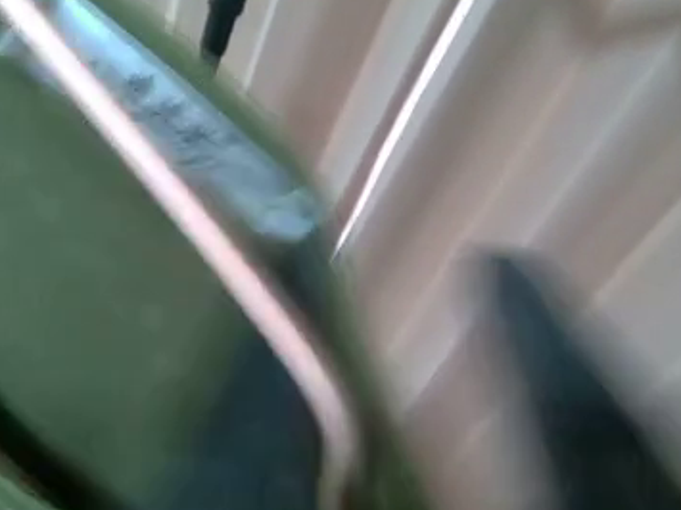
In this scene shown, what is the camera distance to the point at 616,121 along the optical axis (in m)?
0.527

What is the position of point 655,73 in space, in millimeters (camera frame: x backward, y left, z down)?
(-494, -248, -143)

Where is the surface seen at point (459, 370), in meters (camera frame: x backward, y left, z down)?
(-0.759, -0.146, 0.143)

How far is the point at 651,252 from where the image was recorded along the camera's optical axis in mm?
553

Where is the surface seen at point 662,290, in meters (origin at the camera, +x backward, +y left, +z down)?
(-0.559, -0.292, 0.032)

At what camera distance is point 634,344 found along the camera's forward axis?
59.7cm

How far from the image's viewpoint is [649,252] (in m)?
0.554

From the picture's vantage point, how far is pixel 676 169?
513 millimetres

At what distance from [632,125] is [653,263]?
0.127 m

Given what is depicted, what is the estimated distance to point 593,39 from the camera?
514 mm

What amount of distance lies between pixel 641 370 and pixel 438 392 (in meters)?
0.259

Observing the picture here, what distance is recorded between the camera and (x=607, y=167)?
549 millimetres

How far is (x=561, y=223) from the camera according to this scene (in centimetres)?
59.7

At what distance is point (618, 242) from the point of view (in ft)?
1.864
